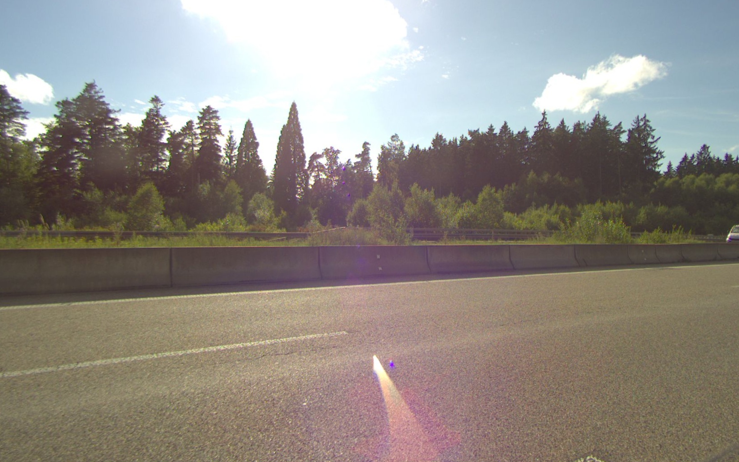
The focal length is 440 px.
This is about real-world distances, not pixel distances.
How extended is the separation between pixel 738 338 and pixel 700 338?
756 mm

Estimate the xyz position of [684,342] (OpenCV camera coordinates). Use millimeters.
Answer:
(4081, 1382, 5934)

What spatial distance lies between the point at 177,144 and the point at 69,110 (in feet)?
49.0

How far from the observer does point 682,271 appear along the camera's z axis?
15.1m

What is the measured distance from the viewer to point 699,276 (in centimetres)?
1369

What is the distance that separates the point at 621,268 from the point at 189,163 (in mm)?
73238

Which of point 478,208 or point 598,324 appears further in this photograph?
point 478,208

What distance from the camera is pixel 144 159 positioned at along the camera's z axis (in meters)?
70.6

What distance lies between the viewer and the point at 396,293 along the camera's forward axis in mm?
9013

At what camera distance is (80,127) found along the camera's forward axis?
60.3 m

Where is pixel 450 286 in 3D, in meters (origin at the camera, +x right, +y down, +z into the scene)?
(1.84, 1.22, 10.24)

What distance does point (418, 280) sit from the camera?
36.6 ft

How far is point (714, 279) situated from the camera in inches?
517

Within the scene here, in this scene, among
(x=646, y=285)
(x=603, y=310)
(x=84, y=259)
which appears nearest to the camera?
(x=603, y=310)

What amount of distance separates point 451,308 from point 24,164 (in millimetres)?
80905

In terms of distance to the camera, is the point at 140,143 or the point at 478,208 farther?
the point at 140,143

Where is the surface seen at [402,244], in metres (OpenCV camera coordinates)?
(0.93, 0.36, 12.68)

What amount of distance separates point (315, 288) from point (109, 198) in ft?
184

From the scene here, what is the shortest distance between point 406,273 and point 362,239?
1.53m

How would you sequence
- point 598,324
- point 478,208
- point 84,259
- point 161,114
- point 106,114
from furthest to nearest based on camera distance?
1. point 161,114
2. point 106,114
3. point 478,208
4. point 84,259
5. point 598,324

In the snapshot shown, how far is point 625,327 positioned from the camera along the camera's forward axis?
6.61 m

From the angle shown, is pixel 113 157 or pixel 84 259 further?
pixel 113 157

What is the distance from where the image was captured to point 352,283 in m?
10.1
